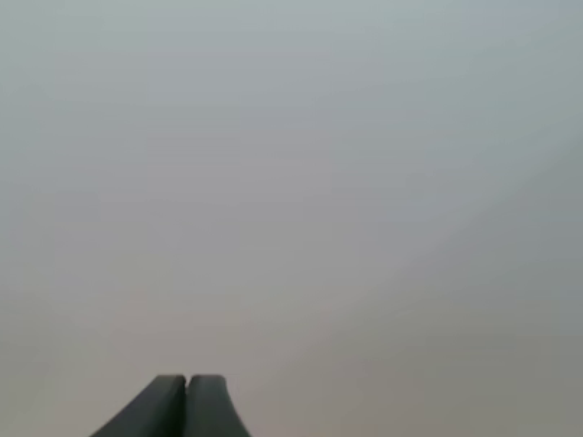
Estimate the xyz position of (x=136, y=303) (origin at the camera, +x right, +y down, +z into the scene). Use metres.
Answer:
(-0.132, 0.072, 0.466)

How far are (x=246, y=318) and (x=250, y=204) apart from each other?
0.097 meters

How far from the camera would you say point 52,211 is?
1.472 feet

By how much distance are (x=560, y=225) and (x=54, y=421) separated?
18.40 inches

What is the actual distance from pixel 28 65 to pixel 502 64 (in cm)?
37.1

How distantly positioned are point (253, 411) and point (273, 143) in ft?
0.766

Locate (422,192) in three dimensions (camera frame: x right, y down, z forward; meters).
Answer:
(0.105, -0.021, 0.471)

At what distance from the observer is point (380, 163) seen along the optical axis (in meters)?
0.465

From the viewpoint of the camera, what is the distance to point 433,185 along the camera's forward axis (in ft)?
1.546

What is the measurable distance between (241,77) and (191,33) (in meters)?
0.050

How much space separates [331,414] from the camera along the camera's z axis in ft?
1.618

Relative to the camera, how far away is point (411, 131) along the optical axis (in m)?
0.464

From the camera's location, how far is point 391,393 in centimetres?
49.4

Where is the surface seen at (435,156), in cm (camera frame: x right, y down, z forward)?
(11.5, -4.9, 46.8)

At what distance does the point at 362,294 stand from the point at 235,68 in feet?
0.695

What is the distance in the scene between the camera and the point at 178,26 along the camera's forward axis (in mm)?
435

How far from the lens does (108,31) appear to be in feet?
1.412

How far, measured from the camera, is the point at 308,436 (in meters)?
0.495
